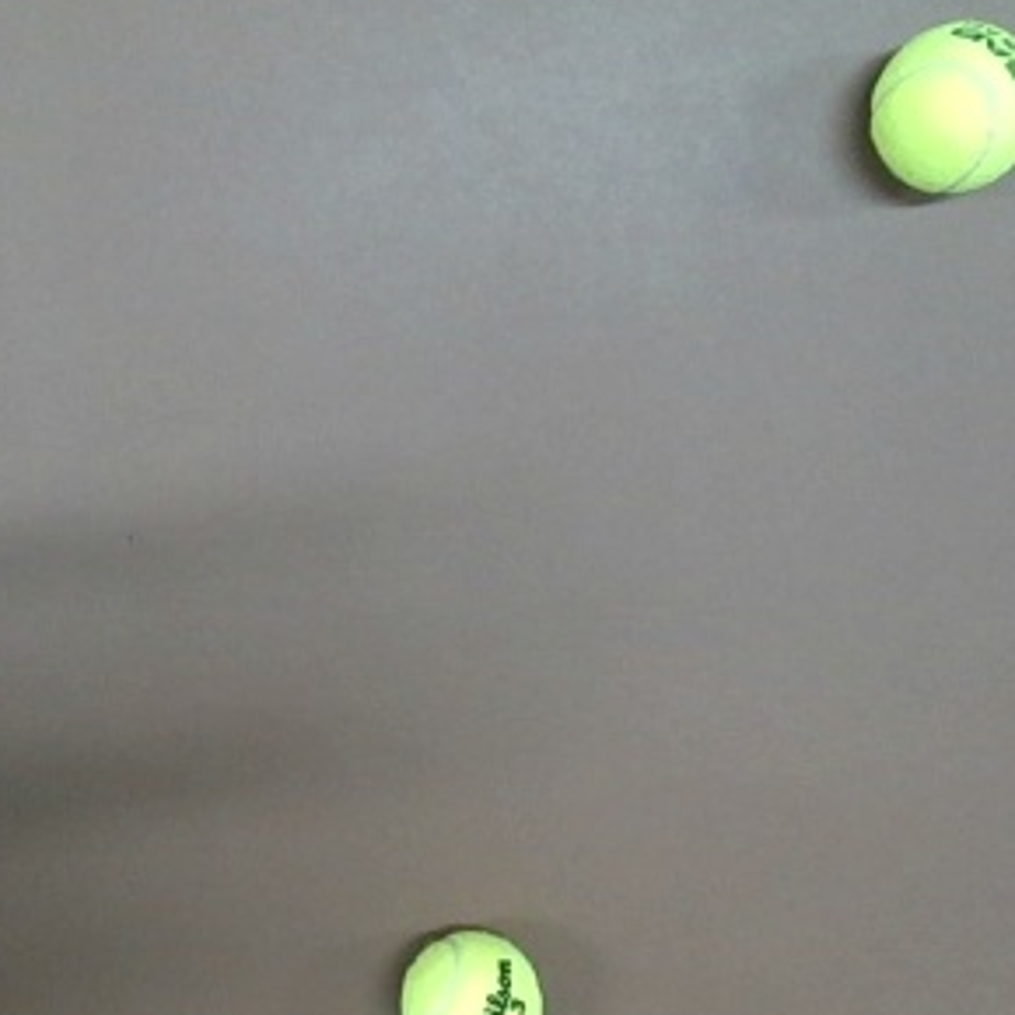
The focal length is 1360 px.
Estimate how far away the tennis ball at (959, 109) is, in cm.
52.6
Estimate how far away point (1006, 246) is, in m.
0.596
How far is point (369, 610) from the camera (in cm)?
63.7
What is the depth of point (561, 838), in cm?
66.9
